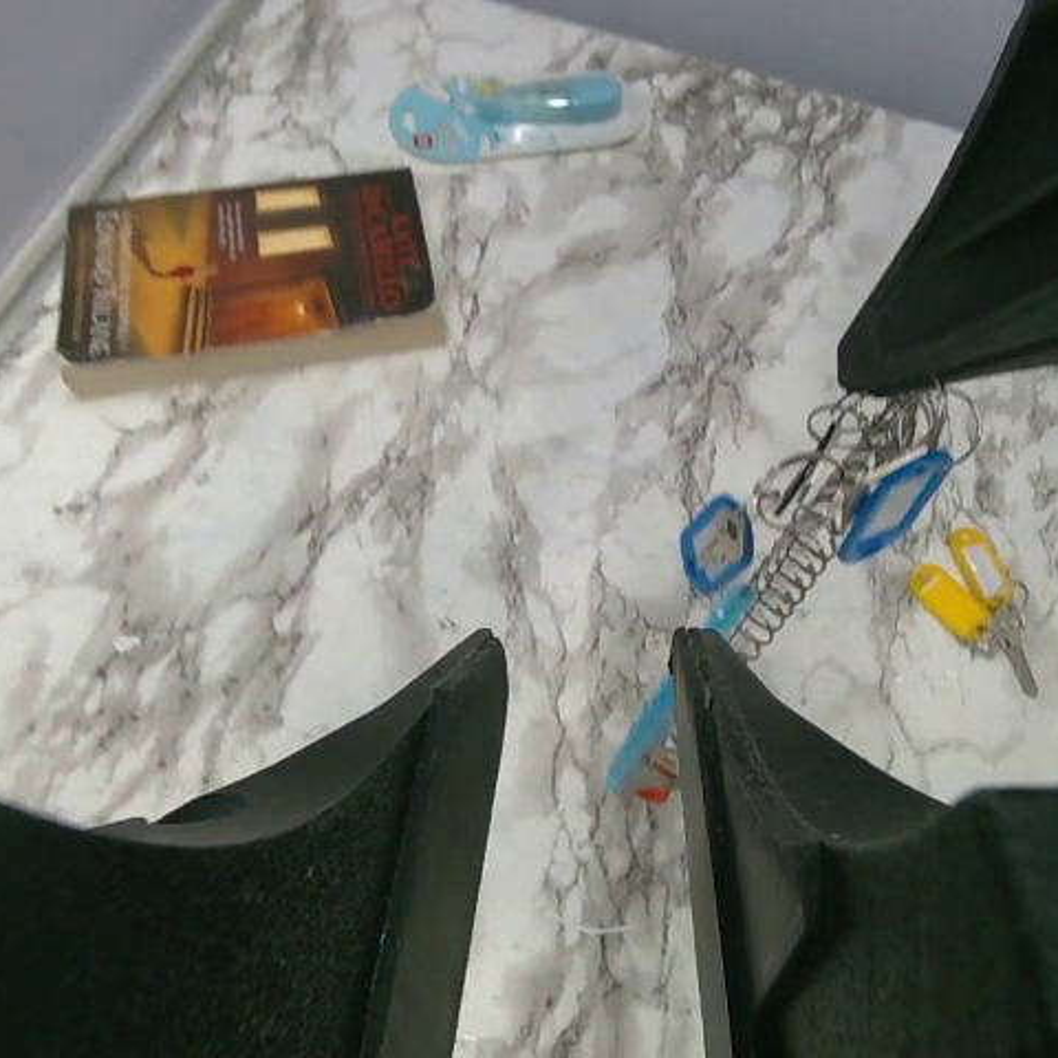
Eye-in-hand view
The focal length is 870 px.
At full length, the book near (x=258, y=276) measures close to 19.7cm.
From where the picture was taken, the blue tag near (x=884, y=512) is about 20.6cm away.
